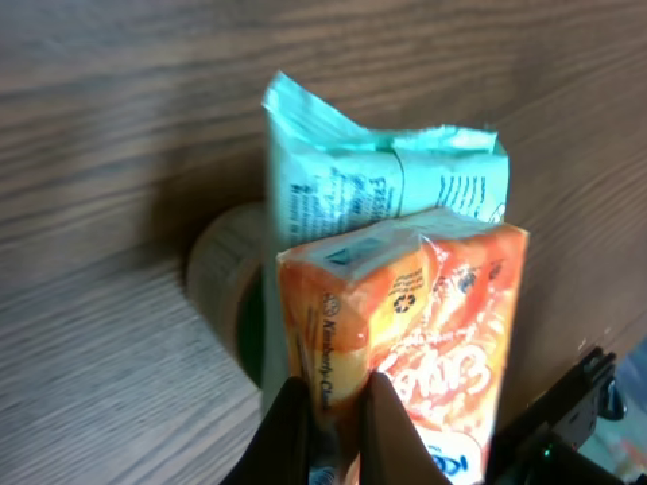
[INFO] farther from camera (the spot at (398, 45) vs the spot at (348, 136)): spot at (398, 45)
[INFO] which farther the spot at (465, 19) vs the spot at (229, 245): spot at (465, 19)
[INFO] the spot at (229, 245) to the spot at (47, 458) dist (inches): 4.8
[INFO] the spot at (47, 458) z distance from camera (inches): 7.2
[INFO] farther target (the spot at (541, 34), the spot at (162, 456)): spot at (541, 34)
